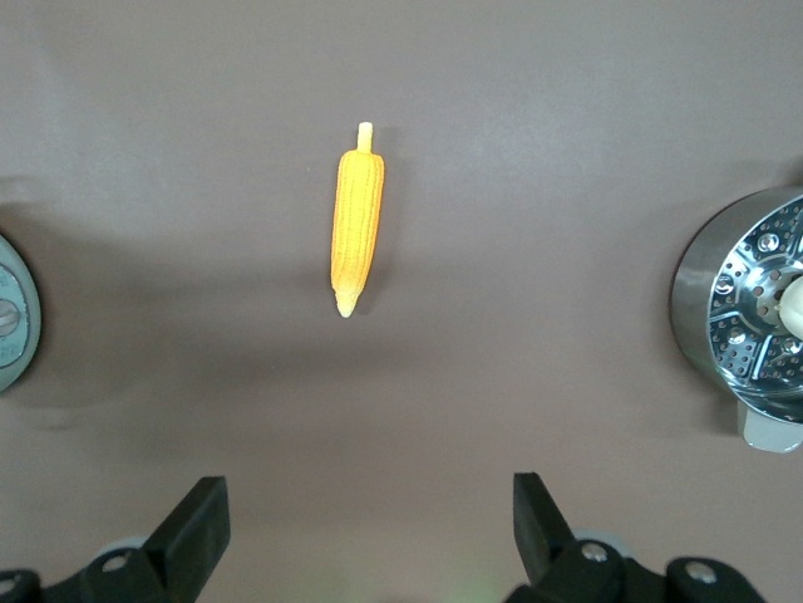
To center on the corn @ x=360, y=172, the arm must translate left.
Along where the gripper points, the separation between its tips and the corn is 0.36 m.
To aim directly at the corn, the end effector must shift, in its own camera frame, up.
